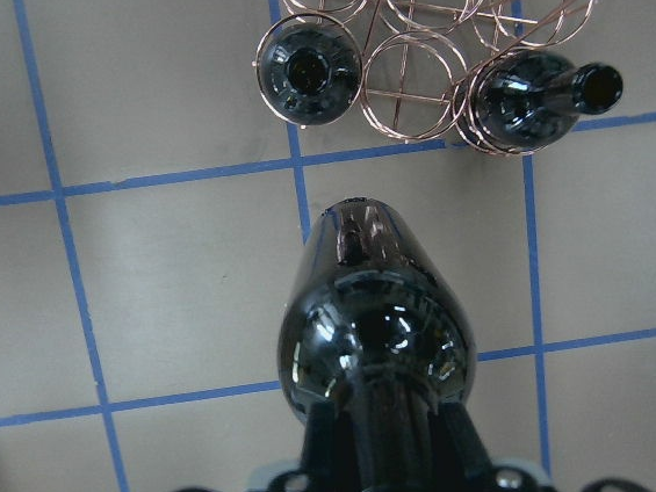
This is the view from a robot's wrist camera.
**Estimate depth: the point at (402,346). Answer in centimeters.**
17.5 cm

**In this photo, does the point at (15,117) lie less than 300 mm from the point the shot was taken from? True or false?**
false

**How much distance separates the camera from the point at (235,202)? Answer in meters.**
0.560 m

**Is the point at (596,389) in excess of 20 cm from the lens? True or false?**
true

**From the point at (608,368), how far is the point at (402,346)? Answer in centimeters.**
52.6 cm

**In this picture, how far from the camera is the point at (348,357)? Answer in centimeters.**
17.5 cm

